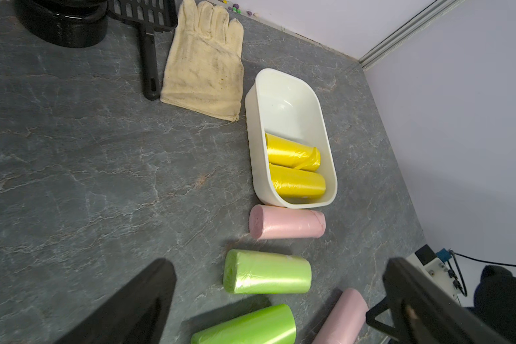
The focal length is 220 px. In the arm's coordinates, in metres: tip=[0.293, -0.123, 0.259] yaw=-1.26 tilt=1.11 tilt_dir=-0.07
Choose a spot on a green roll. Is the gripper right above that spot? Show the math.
Green roll: at (258, 272)
Where the gripper would land: (152, 275)
Error right in the picture: about 0.121 m
Error up in the picture: about 0.003 m
Picture right, in the arm's axes = (cos(yaw), sin(yaw)) = (cos(-1.26), sin(-1.26)) = (0.306, -0.952)
Picture up, in the arm's axes = (-sin(yaw), cos(yaw)) = (0.952, 0.306)
Move = error right * picture right + error up * picture up = 0.121 * (0.306, -0.952) + 0.003 * (0.952, 0.306) = (0.040, -0.114) m
Goal = tip + move = (0.293, -0.123) + (0.040, -0.114) = (0.333, -0.237) m
Length of the move = sqrt(0.040^2 + (-0.114)^2) = 0.121 m
Lined up (within 0.02 m)? 0.121 >= 0.02, so no
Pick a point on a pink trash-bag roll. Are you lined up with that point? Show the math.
Pink trash-bag roll: at (273, 222)
Where the gripper would land: (152, 275)
Error right in the picture: about 0.143 m
Error up in the picture: about 0.065 m
Picture right, in the arm's axes = (cos(yaw), sin(yaw)) = (cos(-1.26), sin(-1.26)) = (0.306, -0.952)
Picture up, in the arm's axes = (-sin(yaw), cos(yaw)) = (0.952, 0.306)
Move = error right * picture right + error up * picture up = 0.143 * (0.306, -0.952) + 0.065 * (0.952, 0.306) = (0.106, -0.116) m
Goal = tip + move = (0.293, -0.123) + (0.106, -0.116) = (0.399, -0.239) m
Length of the move = sqrt(0.106^2 + (-0.116)^2) = 0.157 m
Lined up (within 0.02 m)? 0.157 >= 0.02, so no
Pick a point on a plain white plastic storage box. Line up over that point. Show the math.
Plain white plastic storage box: at (282, 102)
Where the gripper would land: (152, 275)
Error right in the picture: about 0.186 m
Error up in the picture: about 0.320 m
Picture right, in the arm's axes = (cos(yaw), sin(yaw)) = (cos(-1.26), sin(-1.26)) = (0.306, -0.952)
Picture up, in the arm's axes = (-sin(yaw), cos(yaw)) = (0.952, 0.306)
Move = error right * picture right + error up * picture up = 0.186 * (0.306, -0.952) + 0.320 * (0.952, 0.306) = (0.362, -0.079) m
Goal = tip + move = (0.293, -0.123) + (0.362, -0.079) = (0.655, -0.202) m
Length of the move = sqrt(0.362^2 + (-0.079)^2) = 0.371 m
Lined up before moving (within 0.02 m)? 0.371 >= 0.02, so no
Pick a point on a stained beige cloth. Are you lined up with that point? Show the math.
Stained beige cloth: at (204, 68)
Where the gripper would land: (152, 275)
Error right in the picture: about 0.007 m
Error up in the picture: about 0.307 m
Picture right, in the arm's axes = (cos(yaw), sin(yaw)) = (cos(-1.26), sin(-1.26)) = (0.306, -0.952)
Picture up, in the arm's axes = (-sin(yaw), cos(yaw)) = (0.952, 0.306)
Move = error right * picture right + error up * picture up = 0.007 * (0.306, -0.952) + 0.307 * (0.952, 0.306) = (0.294, 0.087) m
Goal = tip + move = (0.293, -0.123) + (0.294, 0.087) = (0.587, -0.036) m
Length of the move = sqrt(0.294^2 + 0.087^2) = 0.307 m
Lined up (within 0.02 m)? 0.307 >= 0.02, so no
